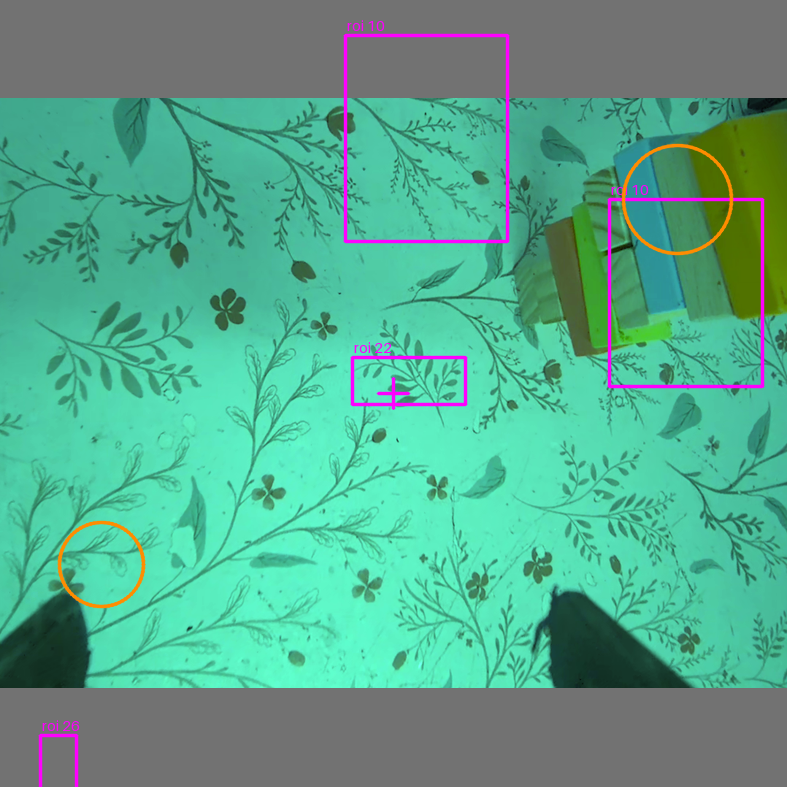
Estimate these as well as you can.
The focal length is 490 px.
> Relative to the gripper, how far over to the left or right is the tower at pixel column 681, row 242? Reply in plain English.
Probably 129 millimeters right.
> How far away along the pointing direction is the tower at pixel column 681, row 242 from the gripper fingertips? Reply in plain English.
108 millimeters or so.
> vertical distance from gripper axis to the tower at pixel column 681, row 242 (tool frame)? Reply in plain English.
I'd say 39 millimeters up.
